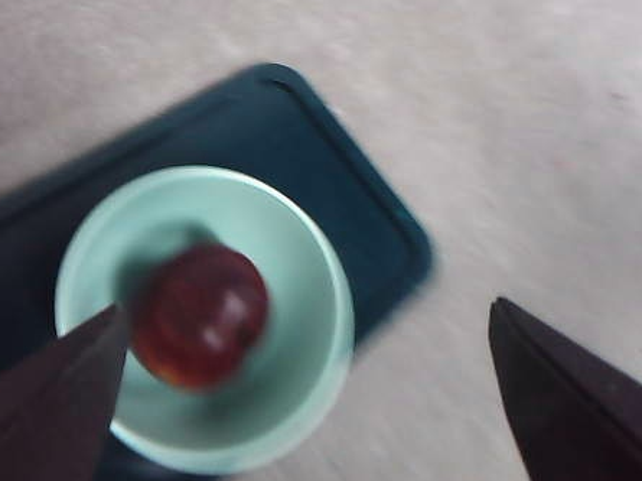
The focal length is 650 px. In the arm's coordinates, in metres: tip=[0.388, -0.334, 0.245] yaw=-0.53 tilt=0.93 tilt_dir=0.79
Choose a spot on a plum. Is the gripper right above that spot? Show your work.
Plum: at (201, 314)
Where the gripper would land: (183, 442)
Gap right in the picture ≈ 0.003 m
Gap up in the picture ≈ 0.052 m
Picture right, in the arm's axes = (cos(yaw), sin(yaw)) = (cos(-0.53), sin(-0.53)) = (0.863, -0.506)
Picture up, in the arm's axes = (-sin(yaw), cos(yaw)) = (0.506, 0.863)
Move = gap right × picture right + gap up × picture up = 0.003 × (0.863, -0.506) + 0.052 × (0.506, 0.863) = (0.029, 0.043) m
Target = tip + move = (0.388, -0.334) + (0.029, 0.043) = (0.417, -0.291) m
Distance to move = √(0.029² + 0.043²) = 0.052 m
Lined up (within 0.02 m)? 0.052 ≥ 0.02, so no
